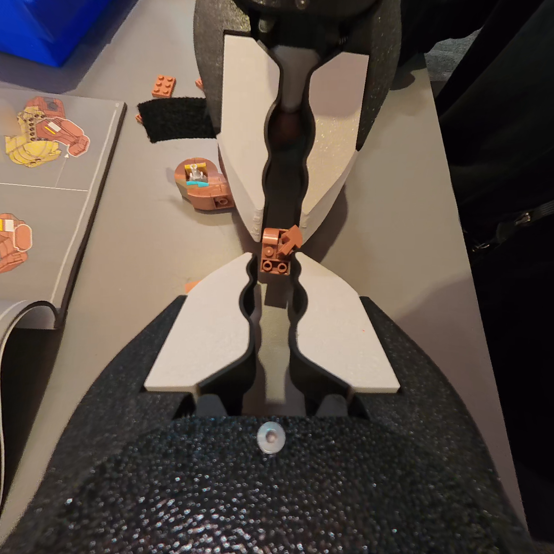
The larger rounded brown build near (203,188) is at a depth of 7 in.
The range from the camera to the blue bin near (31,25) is 7 in.
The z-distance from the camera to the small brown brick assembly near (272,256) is 5 in.
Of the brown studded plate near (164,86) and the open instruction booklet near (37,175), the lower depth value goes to the open instruction booklet.
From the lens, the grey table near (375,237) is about 8 in away.
